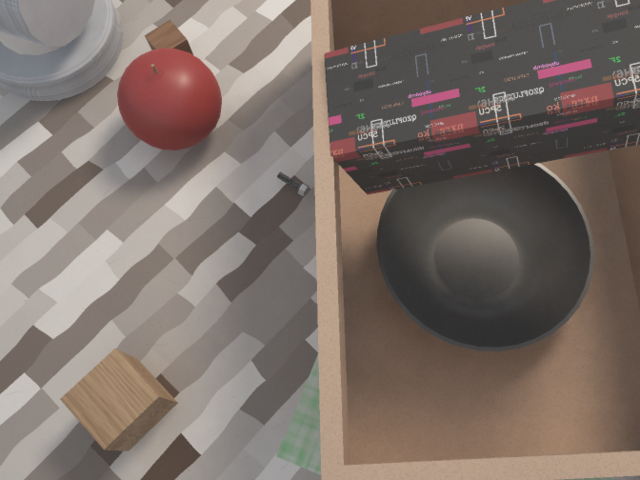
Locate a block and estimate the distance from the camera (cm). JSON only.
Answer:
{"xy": [118, 401], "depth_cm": 44.4}

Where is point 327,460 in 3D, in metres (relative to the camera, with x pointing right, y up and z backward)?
(0.004, -0.108, -0.307)

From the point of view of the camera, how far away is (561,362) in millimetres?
477

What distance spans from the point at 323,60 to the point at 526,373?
28.2 cm

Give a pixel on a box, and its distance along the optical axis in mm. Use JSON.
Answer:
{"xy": [515, 89], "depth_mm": 330}

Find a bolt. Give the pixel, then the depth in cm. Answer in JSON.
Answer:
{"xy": [294, 184], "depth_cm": 53.8}

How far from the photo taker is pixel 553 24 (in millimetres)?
332

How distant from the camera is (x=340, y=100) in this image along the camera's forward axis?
0.37m

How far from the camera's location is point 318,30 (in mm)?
393

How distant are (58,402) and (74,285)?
0.307ft

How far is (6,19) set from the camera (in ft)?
1.61

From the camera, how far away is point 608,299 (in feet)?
1.61

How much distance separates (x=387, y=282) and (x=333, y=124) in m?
0.15

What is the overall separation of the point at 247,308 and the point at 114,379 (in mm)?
114

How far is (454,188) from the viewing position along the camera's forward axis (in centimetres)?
51.6

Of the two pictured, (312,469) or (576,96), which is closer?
(576,96)

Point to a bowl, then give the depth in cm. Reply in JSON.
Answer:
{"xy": [488, 256], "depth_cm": 50.5}

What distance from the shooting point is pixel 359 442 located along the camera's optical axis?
46.8 cm

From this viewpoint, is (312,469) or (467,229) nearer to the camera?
(312,469)

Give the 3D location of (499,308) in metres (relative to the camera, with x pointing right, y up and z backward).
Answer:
(0.143, -0.054, -0.490)
